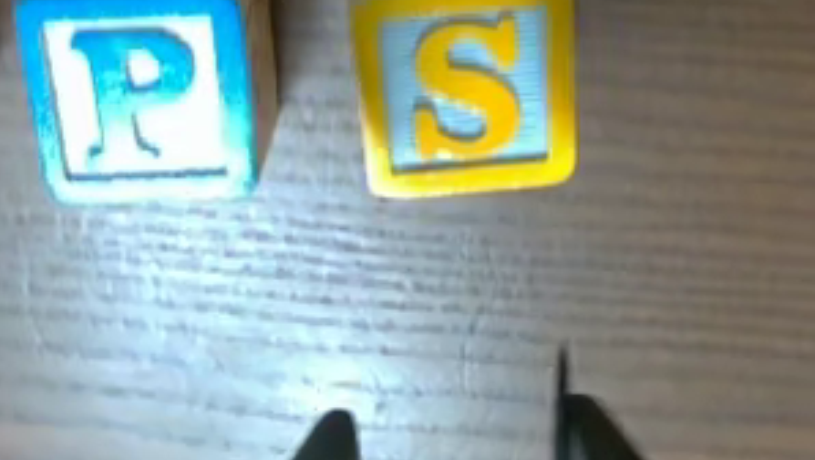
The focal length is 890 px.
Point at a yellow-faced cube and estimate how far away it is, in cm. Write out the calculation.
Pixel: (463, 17)
Endpoints: (360, 79), (572, 61)
Apparent span = sqrt((572 - 360)**2 + (79 - 61)**2) = 213 px
Real span ~ 2.9 cm
Distance from the camera = focal length * real span / apparent span = 890 * 2.9 / 213 = 12.1 cm
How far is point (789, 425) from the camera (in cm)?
18.4
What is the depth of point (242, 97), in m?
0.120
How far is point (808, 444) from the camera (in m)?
0.186
